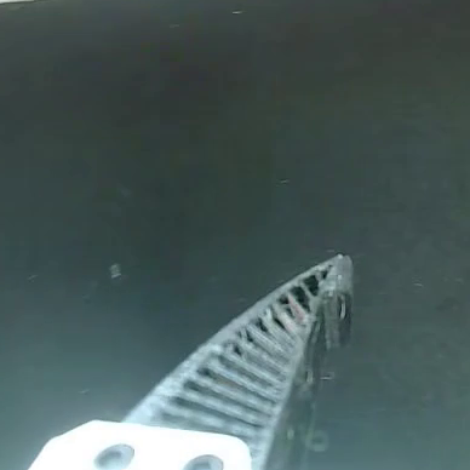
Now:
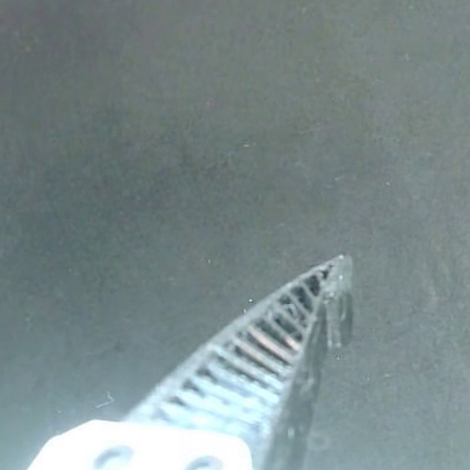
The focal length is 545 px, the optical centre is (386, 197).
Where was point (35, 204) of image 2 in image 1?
[317, 182]
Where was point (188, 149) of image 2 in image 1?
[464, 173]
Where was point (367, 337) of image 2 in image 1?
out of view
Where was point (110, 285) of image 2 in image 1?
[361, 268]
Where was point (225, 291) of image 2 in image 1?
[463, 305]
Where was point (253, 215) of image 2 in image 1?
out of view
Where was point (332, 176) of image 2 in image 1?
out of view
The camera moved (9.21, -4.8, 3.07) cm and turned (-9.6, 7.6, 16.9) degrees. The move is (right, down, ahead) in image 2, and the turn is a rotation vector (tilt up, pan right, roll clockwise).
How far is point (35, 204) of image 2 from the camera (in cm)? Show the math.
In image 1: (317, 182)
Lens distortion: small
Without the rotation = (317, 182) rotated by (9.6, -7.6, -16.9) degrees = (226, 122)
Parallax in x = 226 - 35 = 191 px
Pixels from centre = 226 - 386 = -160 px
Depth = (focal length * move right - pixels from centre * move ahead) / parallax = (545 * 9.21 - (-160) * 3.07) / 191 = (5019.45 - (-491.2)) / 191 = 5510.65 / 191 = 28.9 cm
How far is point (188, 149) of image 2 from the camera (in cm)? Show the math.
In image 1: (464, 173)
Lens distortion: small
Without the rotation = (464, 173) rotated by (9.6, -7.6, -16.9) degrees = (369, 70)
Parallax in x = 369 - 188 = 181 px
Pixels from centre = 369 - 386 = -17 px
Depth = (focal length * move right - pixels from centre * move ahead) / parallax = (545 * 9.21 - (-17) * 3.07) / 181 = (5019.45 - (-52.19)) / 181 = 5071.64 / 181 = 28.0 cm
